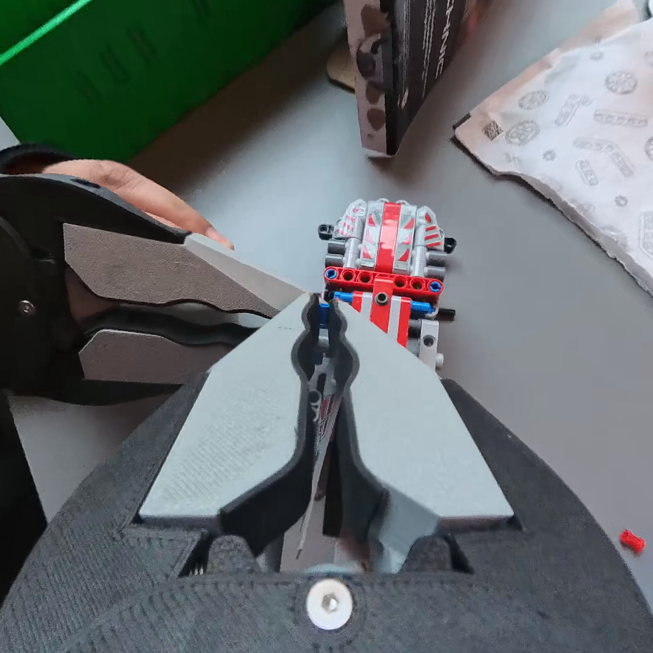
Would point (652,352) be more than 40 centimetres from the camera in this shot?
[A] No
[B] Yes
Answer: A
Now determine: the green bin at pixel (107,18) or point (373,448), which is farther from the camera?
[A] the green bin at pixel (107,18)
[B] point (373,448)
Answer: A
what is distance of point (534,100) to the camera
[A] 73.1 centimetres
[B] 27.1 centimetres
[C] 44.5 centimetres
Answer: B
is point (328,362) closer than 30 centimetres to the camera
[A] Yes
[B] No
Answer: A
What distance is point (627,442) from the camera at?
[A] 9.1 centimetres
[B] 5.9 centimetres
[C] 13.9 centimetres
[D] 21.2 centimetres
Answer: D
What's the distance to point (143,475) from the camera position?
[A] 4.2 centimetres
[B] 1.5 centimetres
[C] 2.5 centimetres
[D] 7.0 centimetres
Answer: D
